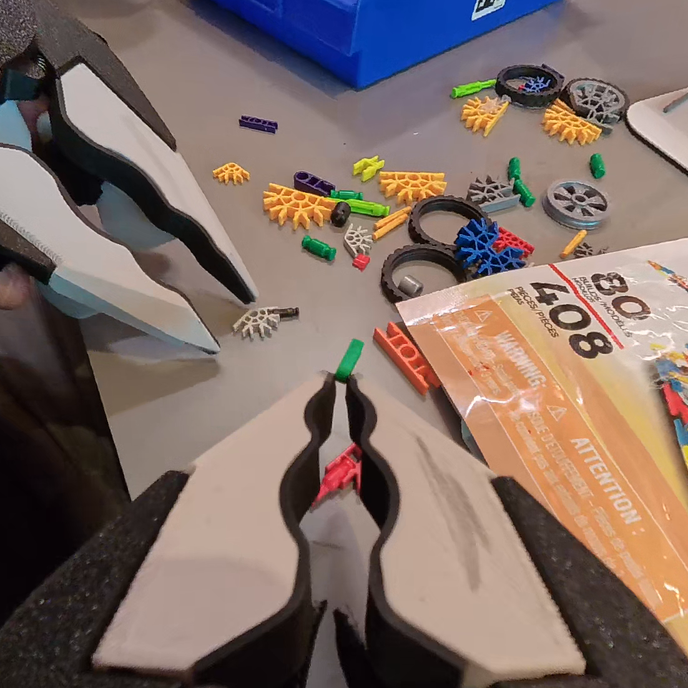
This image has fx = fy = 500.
1. Between point (517, 449) and point (615, 135), how much farther out is the latter in centimeters?
17.8
2. Judging from the image, how far is point (538, 522) from point (517, 449) in centimeters?
10.9
3. How far into the scene is point (567, 176), counting from the camera in centimeters?
32.9
4. What's the distance to point (398, 198) from the camera position in centimeters?
29.6
